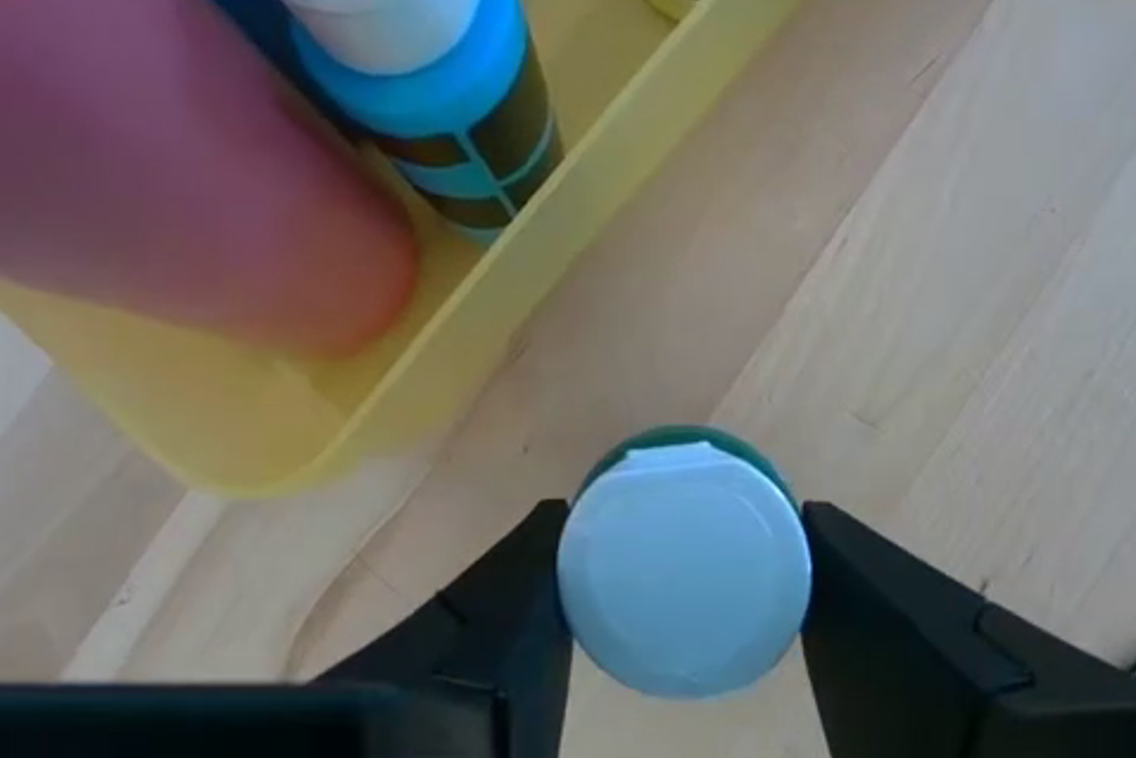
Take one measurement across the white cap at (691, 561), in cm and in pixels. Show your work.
Physical size ≈ 2.7 cm
Endpoints: (557, 561), (811, 561)
Size in the image = 811 - 557 = 254 px
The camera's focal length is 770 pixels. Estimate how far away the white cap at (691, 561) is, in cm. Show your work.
Depth = focal length · physical size / size in the image = 770 · 2.7 / 254 = 8.2 cm
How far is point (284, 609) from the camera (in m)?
0.18
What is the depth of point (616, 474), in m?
0.09
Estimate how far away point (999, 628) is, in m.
0.07
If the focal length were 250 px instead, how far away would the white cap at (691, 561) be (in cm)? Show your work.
Depth = focal length · physical size / size in the image = 250 · 2.7 / 254 = 2.7 cm
